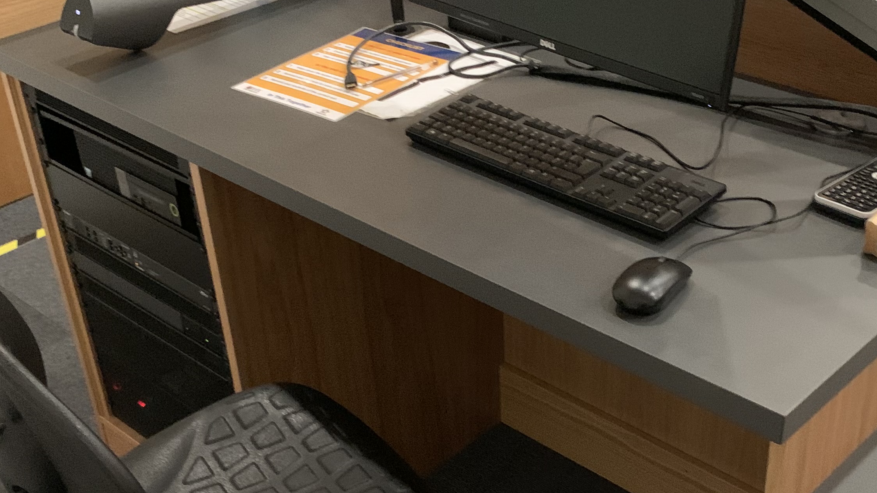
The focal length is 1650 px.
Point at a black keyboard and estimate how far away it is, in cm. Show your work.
Position in the image: (568, 164)
Endpoints: (420, 120), (701, 209)
Size in pixels = √((701 − 420)² + (209 − 120)²) = 295 px
Actual size ≈ 38.4 cm
Depth = focal length × actual size ÷ size in pixels = 1650 × 38.4 ÷ 295 = 214.8 cm
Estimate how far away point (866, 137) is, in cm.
224.3
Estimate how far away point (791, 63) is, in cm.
235.4
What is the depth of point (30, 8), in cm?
265.4
